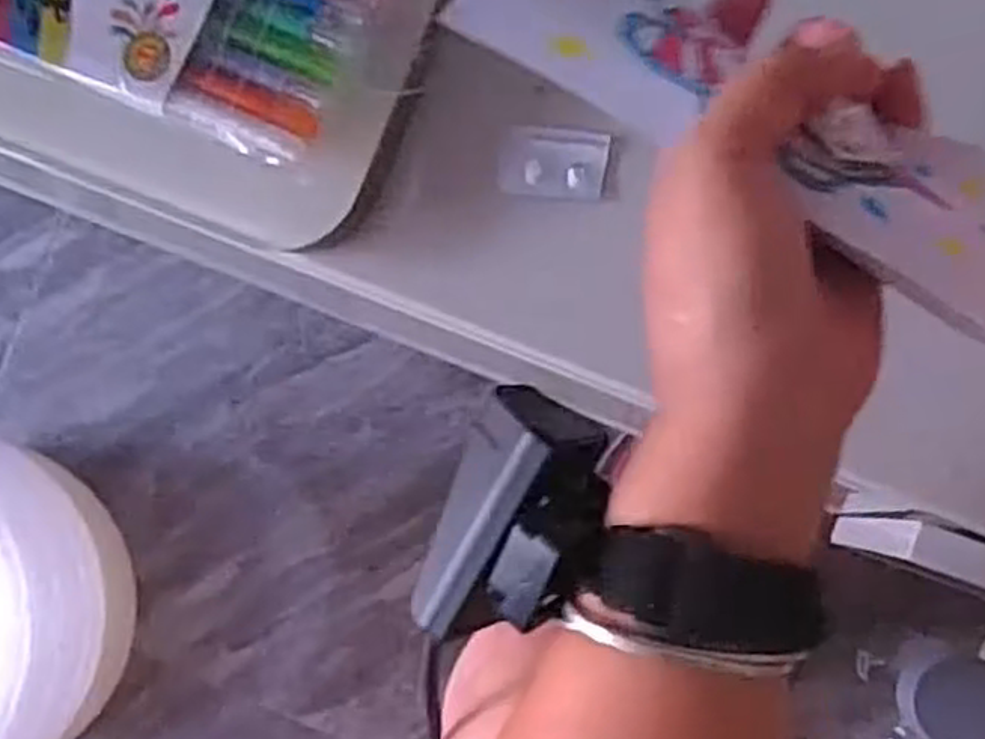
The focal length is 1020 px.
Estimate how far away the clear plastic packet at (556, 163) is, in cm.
35.6
